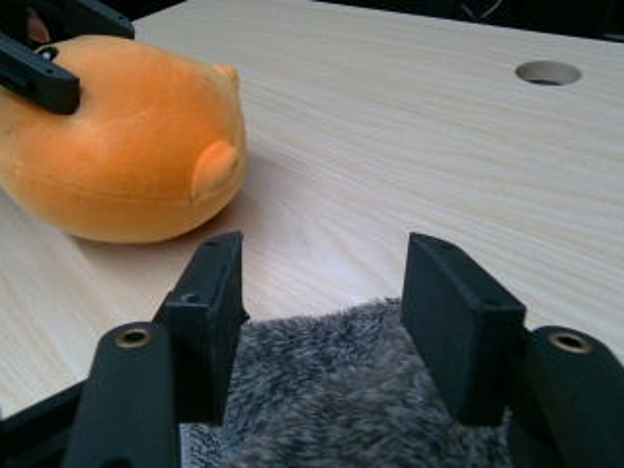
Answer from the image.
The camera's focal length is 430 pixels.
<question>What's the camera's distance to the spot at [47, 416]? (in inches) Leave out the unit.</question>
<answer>2.3</answer>
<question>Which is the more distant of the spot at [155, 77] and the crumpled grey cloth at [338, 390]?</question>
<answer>spot at [155, 77]</answer>
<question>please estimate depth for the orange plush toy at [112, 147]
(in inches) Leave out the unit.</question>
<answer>7.7</answer>
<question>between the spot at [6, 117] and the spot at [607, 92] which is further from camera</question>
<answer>spot at [607, 92]</answer>
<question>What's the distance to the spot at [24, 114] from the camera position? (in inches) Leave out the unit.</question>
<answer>7.7</answer>
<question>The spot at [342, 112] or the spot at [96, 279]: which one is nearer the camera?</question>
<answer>spot at [96, 279]</answer>
